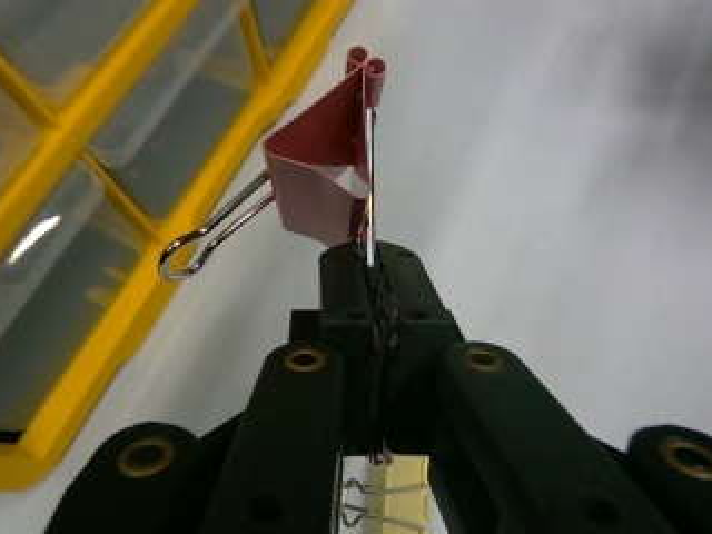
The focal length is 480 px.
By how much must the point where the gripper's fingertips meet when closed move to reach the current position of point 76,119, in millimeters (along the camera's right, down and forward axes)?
(-106, -63, 59)

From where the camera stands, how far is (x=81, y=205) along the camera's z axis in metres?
0.185

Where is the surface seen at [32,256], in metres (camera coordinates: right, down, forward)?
(-0.122, -0.004, 0.172)

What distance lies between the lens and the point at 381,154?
0.305m

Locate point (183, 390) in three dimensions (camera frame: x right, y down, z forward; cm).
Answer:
(-9.2, 6.6, 25.1)

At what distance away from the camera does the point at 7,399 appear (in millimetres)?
203

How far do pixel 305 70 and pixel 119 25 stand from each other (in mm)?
152

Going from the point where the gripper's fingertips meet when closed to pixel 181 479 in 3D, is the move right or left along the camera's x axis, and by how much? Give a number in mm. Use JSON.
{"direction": "left", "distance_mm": 21}

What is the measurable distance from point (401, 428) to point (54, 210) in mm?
162

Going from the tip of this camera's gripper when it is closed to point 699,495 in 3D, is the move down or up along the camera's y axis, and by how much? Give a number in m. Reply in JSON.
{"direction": "down", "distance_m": 0.017}

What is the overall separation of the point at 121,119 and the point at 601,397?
256mm

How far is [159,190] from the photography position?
24.5 centimetres

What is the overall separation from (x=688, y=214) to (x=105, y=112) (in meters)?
0.303

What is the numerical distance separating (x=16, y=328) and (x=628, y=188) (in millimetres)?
323

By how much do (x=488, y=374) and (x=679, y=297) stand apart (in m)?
0.243

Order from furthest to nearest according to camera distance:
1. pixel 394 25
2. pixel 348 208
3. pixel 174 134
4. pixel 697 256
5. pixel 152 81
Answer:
pixel 394 25 > pixel 697 256 > pixel 174 134 > pixel 152 81 > pixel 348 208

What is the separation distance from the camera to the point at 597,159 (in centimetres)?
29.9

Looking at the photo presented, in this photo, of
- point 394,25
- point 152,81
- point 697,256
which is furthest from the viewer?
point 394,25

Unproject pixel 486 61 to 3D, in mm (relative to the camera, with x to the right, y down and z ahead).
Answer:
(87, -138, 331)

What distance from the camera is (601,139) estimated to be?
0.304 metres

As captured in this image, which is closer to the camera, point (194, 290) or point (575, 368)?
point (575, 368)

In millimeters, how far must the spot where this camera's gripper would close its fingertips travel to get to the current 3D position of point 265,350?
157

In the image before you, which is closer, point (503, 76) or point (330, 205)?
point (330, 205)

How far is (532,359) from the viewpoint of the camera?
0.830 ft

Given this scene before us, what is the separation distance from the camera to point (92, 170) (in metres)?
0.186

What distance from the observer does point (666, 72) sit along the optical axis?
32.2 cm

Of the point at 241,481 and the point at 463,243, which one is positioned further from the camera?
the point at 463,243
